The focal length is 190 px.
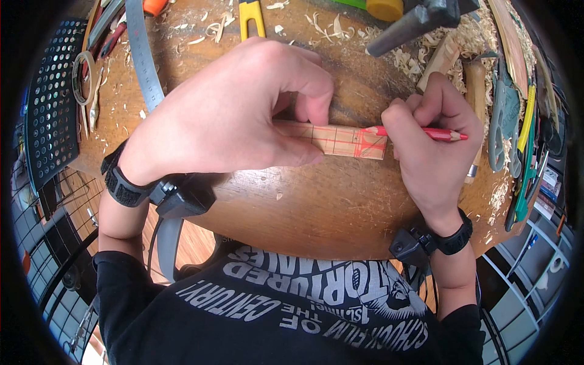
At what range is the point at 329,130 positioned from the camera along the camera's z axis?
5.43 inches

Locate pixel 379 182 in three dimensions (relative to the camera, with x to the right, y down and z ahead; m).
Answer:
(0.081, -0.001, 0.169)

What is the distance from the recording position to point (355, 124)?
14.7cm

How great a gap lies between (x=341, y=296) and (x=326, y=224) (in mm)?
102

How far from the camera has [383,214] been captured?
18.4cm

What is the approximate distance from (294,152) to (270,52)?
0.212 feet

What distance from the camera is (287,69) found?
73 millimetres

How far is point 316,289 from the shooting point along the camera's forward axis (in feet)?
0.70

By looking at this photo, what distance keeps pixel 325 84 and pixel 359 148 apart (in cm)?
6.6

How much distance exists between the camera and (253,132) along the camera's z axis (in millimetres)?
90

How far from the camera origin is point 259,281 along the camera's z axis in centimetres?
19.2

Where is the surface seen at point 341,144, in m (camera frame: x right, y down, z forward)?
(0.036, -0.031, 0.142)

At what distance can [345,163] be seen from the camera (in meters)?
0.16

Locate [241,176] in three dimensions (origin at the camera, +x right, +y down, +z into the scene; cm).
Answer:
(-5.0, -0.6, 16.8)

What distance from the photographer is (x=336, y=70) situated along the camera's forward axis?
12.8cm
